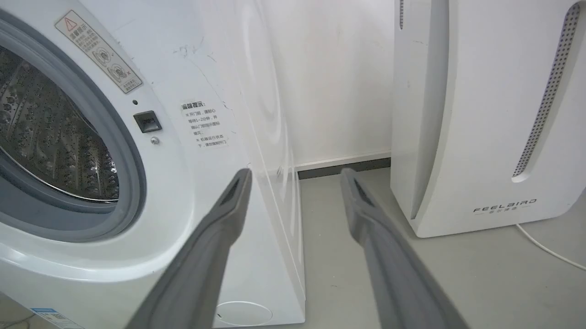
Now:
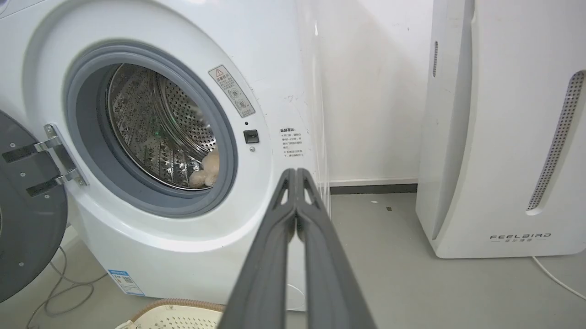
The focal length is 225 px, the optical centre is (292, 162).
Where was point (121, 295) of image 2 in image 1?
out of view
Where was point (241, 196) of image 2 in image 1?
[162, 207]
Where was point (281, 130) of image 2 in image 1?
[183, 107]
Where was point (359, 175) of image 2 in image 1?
[328, 155]
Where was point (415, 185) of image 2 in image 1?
[388, 160]
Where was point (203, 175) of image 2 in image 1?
hidden
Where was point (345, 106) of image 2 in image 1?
[304, 77]
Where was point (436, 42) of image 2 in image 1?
out of view
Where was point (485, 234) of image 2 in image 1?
[469, 208]
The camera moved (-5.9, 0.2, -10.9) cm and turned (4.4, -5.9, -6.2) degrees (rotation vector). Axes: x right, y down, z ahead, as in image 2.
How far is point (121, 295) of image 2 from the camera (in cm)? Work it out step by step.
Match in image 1: out of view, so can't triangulate
Estimated depth ≈ 68.6 cm
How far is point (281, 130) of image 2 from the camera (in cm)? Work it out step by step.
Match in image 1: (183, 107)
Lens distortion: small
Without the rotation = (183, 107) rotated by (-4.4, 5.9, 6.2) degrees = (217, 117)
Shift in x = 217 − 281 = -64 px
Pixels from centre = 217 − 292 = -75 px
Depth = (focal length × move right − pixels from centre × move ahead) ÷ shift = (225 × (-5.9) − (-75) × (-10.9)) ÷ (-64) = (-1327.5 − 817.5) ÷ (-64) = -2145 ÷ (-64) = 33.5 cm
